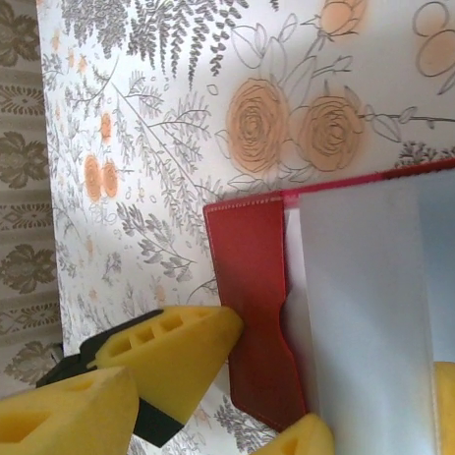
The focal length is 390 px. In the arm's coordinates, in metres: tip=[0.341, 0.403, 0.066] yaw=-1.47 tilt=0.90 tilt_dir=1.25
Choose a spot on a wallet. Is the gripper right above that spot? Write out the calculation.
Wallet: at (363, 280)
Where the gripper would land: (363, 344)
Error right in the image ≈ 0.000 m
Error up in the image ≈ 0.020 m
Image right, in the arm's axes = (cos(yaw), sin(yaw)) = (cos(-1.47), sin(-1.47)) = (0.101, -0.995)
Image up, in the arm's axes = (-sin(yaw), cos(yaw)) = (0.995, 0.101)
Move = error right × image right + error up × image up = 0.000 × (0.101, -0.995) + 0.020 × (0.995, 0.101) = (0.020, 0.002) m
New position = tip + move = (0.341, 0.403) + (0.020, 0.002) = (0.361, 0.405) m
Distance to move = √(0.020² + 0.002²) = 0.02010 m
Lined up (within 0.02 m)? 0.02010 ≥ 0.02, so no
